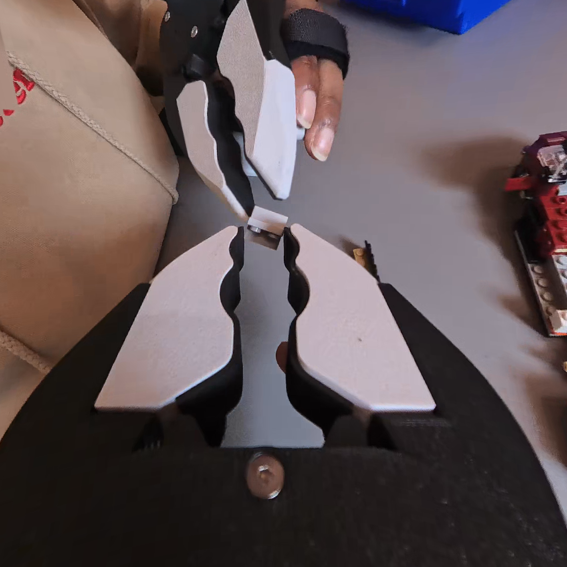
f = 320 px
Q1. In this image, is the spot at pixel (507,390) over 70mm away from the camera?
A1. yes

Q2. Estimate the true distance between the spot at pixel (146,222) and the spot at pixel (366,354). No need to be exact.
A2. Around 241mm, point to point.

Q3. Give me the depth of the spot at pixel (511,265). No need to be exact.
A3. Looks like 202mm.

